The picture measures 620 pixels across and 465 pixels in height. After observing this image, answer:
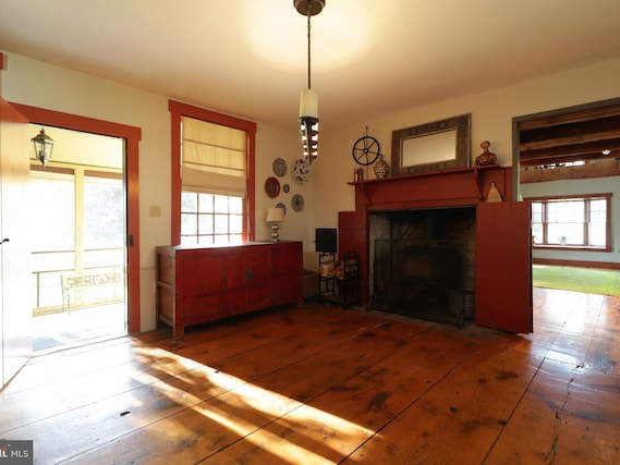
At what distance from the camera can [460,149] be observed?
12.5ft

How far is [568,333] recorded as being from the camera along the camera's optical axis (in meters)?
3.39

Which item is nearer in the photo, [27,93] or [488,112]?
[27,93]

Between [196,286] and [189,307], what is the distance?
219 mm

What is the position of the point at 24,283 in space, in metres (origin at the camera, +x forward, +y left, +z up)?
(2.68, 2.37, -0.43)

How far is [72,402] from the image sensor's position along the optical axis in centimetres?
207

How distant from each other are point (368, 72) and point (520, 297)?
271 cm

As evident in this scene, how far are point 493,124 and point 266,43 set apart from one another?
2602 mm

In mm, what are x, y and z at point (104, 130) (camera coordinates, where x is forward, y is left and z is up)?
(3191, 2035, 1013)

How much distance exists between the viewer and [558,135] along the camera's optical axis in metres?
4.38

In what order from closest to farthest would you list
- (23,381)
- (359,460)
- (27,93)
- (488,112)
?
(359,460) → (23,381) → (27,93) → (488,112)

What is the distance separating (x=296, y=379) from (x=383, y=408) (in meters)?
0.67

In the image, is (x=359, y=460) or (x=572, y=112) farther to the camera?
(x=572, y=112)

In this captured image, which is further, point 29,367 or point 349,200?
point 349,200

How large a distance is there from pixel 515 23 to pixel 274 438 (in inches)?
125

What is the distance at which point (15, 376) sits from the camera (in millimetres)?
2437

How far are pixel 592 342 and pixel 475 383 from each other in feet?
5.65

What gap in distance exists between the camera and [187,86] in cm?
337

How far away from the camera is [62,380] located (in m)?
2.37

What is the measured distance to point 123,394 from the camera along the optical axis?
2169 mm

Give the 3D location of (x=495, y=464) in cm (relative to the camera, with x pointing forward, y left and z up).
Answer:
(154, -87, -109)

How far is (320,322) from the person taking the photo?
12.3ft

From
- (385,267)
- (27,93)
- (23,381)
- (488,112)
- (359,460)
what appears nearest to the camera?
(359,460)
